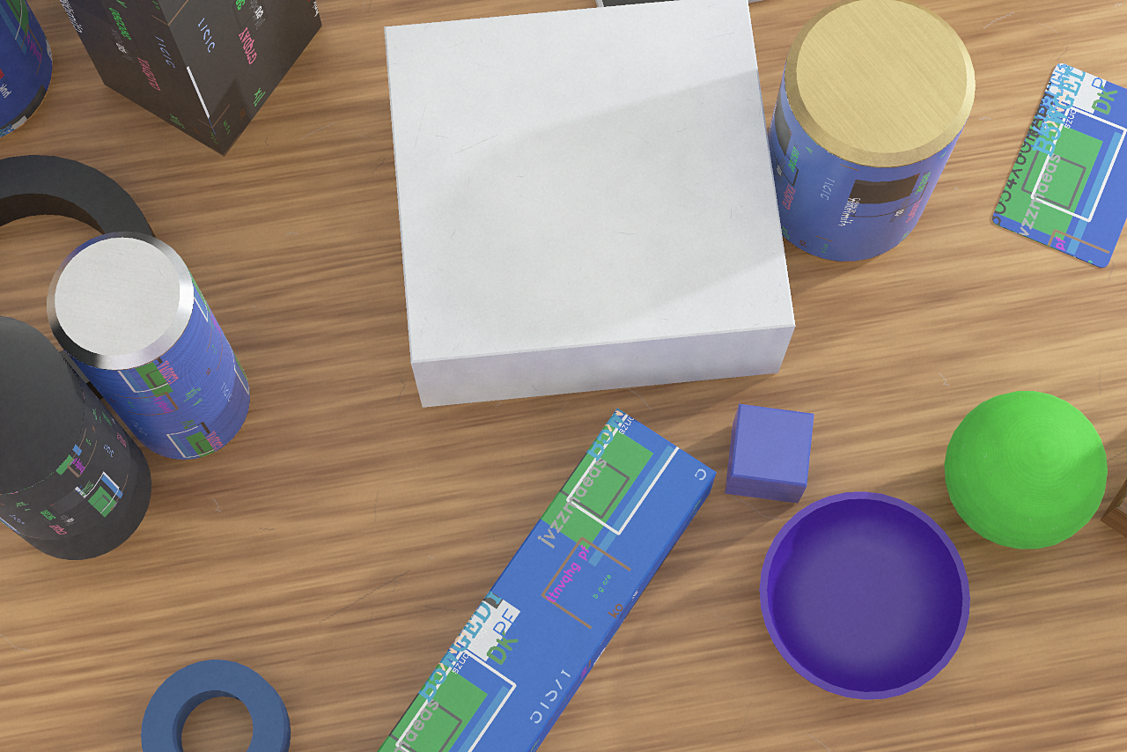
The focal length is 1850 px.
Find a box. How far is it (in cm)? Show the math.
Location: (585, 201)
Opposite edges: (400, 217), (773, 183)
Span in pixels = √((773 - 400)² + (217 - 183)²) = 375 px
Real span ≈ 15.2 cm
Depth = focal length × real span / span in pixels = 1850 × 15.2 / 375 = 75.0 cm
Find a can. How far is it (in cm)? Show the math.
Location: (149, 343)
Opposite edges: (97, 390), (205, 301)
Span in pixels = √((205 - 97)² + (390 - 301)²) = 140 px
Real span ≈ 5.3 cm
Depth = focal length × real span / span in pixels = 1850 × 5.3 / 140 = 70.0 cm
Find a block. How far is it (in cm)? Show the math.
Location: (769, 453)
Opposite edges: (764, 498), (775, 409)
Span in pixels = √((775 - 764)² + (498 - 409)²) = 90 px
Real span ≈ 3.8 cm
Depth = focal length × real span / span in pixels = 1850 × 3.8 / 90 = 78.1 cm
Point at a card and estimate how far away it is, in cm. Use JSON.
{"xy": [1071, 169], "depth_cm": 82.3}
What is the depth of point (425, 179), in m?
0.753
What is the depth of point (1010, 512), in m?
0.724
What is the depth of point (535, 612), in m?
0.727
